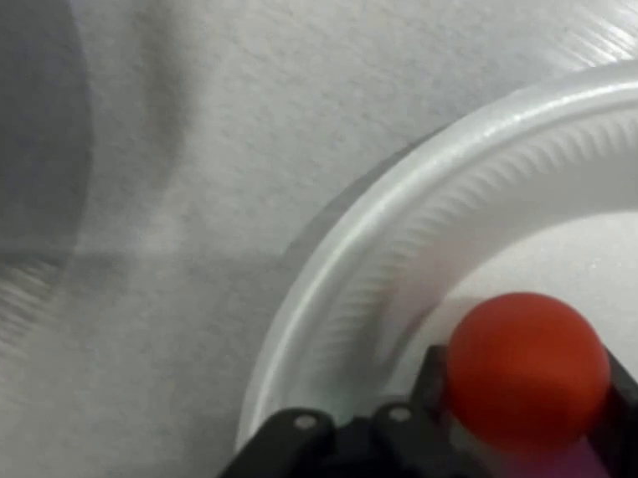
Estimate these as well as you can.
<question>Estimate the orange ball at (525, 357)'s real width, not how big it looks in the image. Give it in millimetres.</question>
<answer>roughly 38 mm</answer>
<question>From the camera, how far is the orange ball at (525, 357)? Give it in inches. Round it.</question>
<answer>roughly 6 in</answer>
